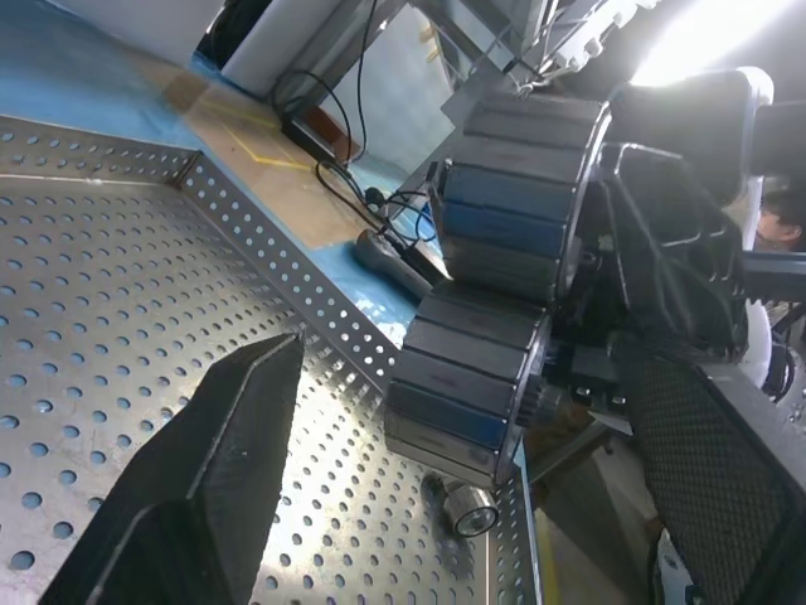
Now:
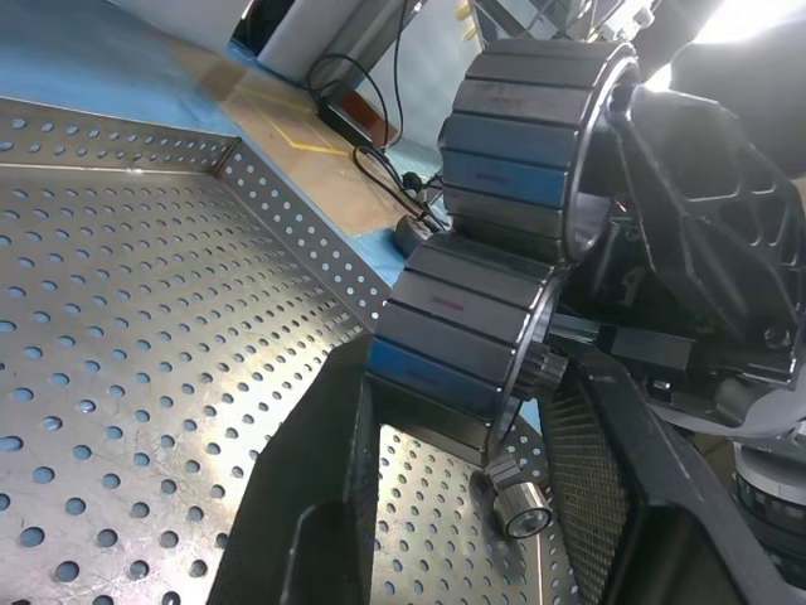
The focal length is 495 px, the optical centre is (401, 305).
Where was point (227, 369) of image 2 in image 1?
[184, 374]
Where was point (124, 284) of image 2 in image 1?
[82, 290]
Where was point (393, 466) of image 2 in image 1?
[347, 468]
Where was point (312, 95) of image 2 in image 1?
[276, 110]
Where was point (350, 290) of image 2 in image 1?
[309, 300]
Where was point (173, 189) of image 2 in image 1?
[132, 200]
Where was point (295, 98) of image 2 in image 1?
[258, 113]
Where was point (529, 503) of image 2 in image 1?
[477, 502]
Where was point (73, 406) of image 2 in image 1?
[30, 406]
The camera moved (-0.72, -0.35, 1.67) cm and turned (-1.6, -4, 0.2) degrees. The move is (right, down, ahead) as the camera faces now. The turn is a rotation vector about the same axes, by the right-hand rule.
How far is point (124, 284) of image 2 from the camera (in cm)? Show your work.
In image 1: (82, 290)
Lens distortion: small
With the camera's turn undone = (82, 290) rotated by (1.6, 4, -0.2) degrees = (128, 278)
Shift in y = 278 - 284 = -6 px, too small to triangulate
Depth by eye ≈ 24.2 cm
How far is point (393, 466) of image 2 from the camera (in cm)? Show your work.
In image 1: (347, 468)
Lens distortion: small
With the camera's turn undone = (347, 468) rotated by (1.6, 4, -0.2) degrees = (383, 452)
Shift in y = 452 - 466 = -14 px
Pixels from centre = 452 - 305 = 147 px
Depth = (focal length · move down - pixels from centre · move ahead) / shift = (495 · (-0.35) - 147 · 1.67) / (-14) = (-173.25 - 245.49) / (-14) = -418.74 / (-14) = 29.9 cm
